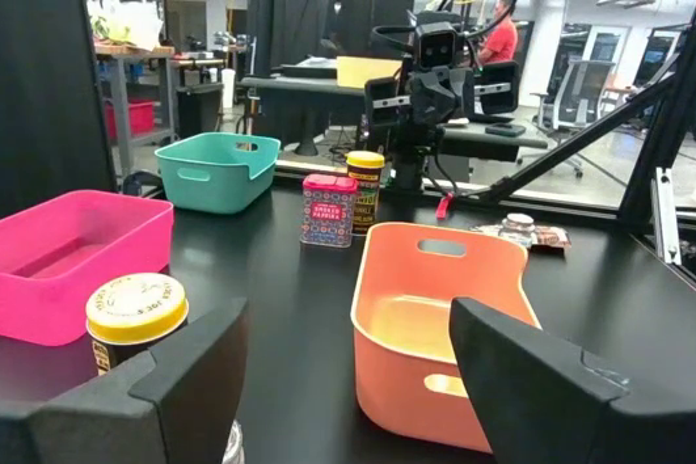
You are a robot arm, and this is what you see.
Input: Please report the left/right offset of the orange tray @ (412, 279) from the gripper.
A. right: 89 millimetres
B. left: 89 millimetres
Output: A. right: 89 millimetres
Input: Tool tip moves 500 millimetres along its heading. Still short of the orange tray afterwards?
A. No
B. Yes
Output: A. No
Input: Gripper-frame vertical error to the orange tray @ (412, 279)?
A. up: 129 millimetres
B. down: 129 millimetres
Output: B. down: 129 millimetres
